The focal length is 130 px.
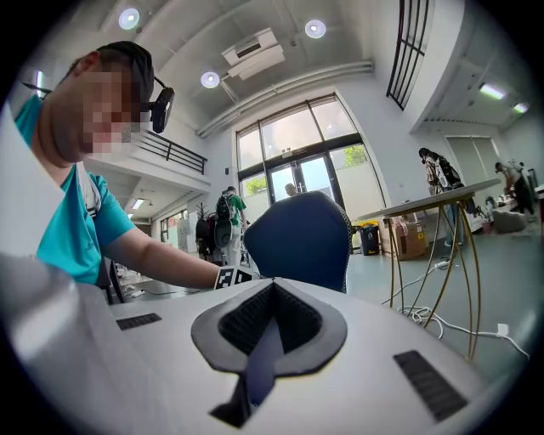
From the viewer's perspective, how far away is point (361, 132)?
2.383m

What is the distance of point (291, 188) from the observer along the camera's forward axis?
3.043 meters

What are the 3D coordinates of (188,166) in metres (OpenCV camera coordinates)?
(-2.762, -1.595, 3.473)

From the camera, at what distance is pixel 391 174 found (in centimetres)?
202.6

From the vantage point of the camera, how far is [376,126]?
2154 millimetres

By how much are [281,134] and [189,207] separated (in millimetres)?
4141

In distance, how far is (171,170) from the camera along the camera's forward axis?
8.825ft

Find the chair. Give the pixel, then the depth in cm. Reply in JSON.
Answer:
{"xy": [302, 241], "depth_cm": 45.9}

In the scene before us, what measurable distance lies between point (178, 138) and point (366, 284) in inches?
220.40

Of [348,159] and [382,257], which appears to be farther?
[348,159]

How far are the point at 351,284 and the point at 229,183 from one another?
363.2 centimetres

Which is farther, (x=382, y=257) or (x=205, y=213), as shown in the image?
(x=205, y=213)

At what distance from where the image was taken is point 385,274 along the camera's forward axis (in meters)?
1.124

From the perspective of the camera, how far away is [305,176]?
3.049m

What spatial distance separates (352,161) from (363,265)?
2355 mm

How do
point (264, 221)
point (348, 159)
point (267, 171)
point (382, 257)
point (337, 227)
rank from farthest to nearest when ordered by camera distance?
point (267, 171) > point (348, 159) > point (382, 257) > point (264, 221) > point (337, 227)

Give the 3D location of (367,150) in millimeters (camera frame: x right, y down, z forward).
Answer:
(2170, -1534, 2427)

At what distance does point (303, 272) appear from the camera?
44.8cm
